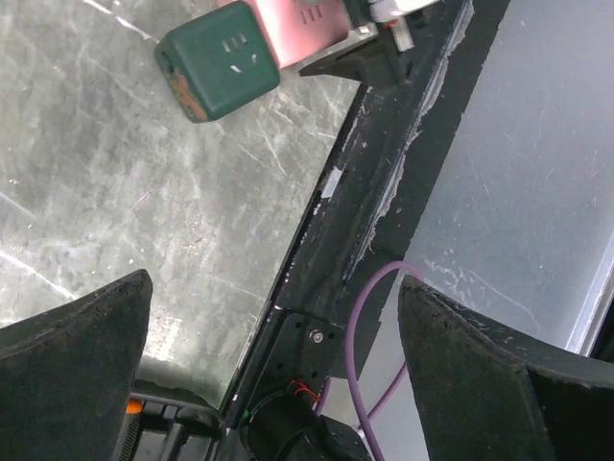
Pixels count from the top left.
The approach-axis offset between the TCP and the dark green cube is 6.2 inches.
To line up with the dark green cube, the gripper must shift left.
